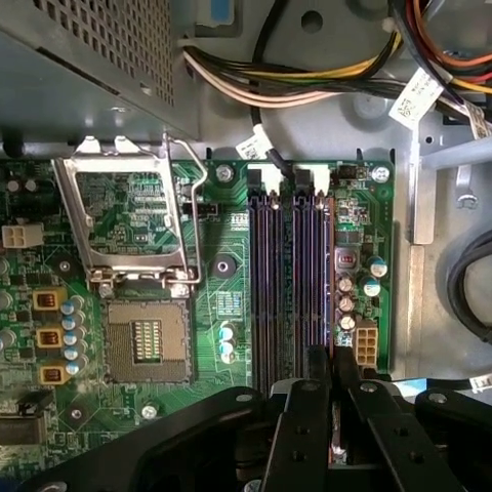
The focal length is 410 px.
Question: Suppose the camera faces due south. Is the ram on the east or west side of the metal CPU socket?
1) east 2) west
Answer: 2) west

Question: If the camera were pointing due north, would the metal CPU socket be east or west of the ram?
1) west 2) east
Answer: 1) west

